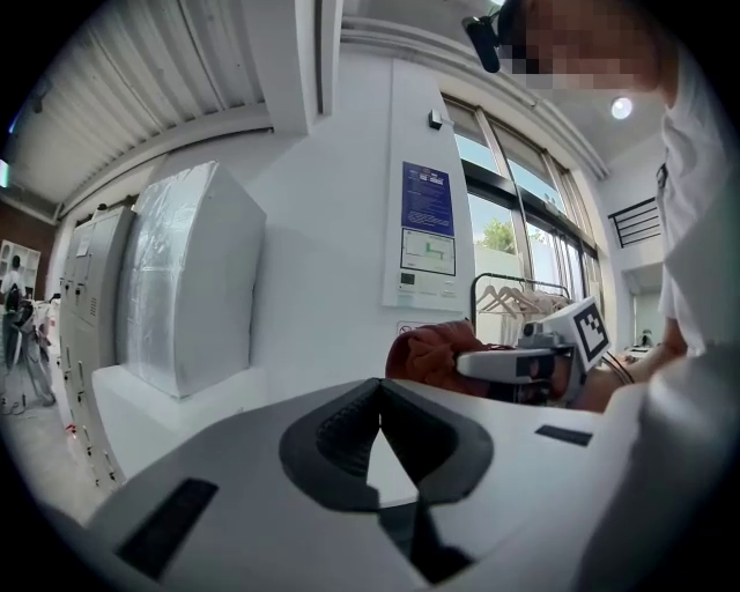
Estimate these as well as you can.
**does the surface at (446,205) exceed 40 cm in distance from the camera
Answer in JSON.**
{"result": true}

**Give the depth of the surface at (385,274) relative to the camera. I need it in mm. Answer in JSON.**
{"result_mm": 778}

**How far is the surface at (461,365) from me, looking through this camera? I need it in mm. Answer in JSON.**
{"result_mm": 167}

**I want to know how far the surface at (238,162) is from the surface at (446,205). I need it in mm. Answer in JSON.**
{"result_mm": 1275}

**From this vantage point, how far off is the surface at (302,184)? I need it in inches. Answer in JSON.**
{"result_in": 31.4}

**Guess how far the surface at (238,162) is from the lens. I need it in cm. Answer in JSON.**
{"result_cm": 74.9}

